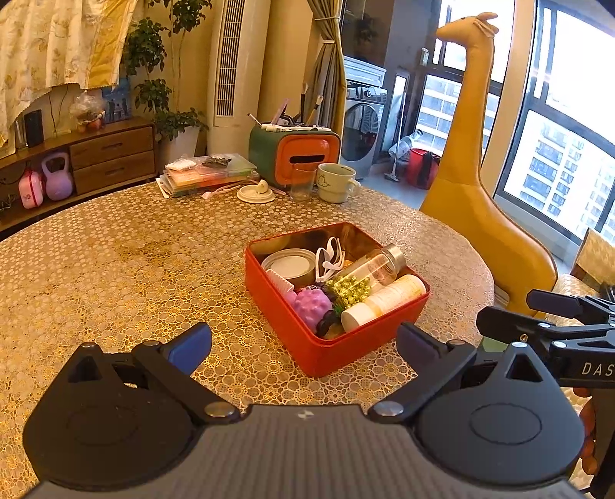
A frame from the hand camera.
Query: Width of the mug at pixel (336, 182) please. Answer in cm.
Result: about 10.0 cm
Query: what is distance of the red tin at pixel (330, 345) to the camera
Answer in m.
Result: about 0.262 m
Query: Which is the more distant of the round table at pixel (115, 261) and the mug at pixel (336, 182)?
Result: the mug
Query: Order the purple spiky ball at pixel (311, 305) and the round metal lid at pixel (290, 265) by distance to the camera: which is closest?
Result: the purple spiky ball
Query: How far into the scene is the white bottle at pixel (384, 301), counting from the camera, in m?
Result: about 0.315 m
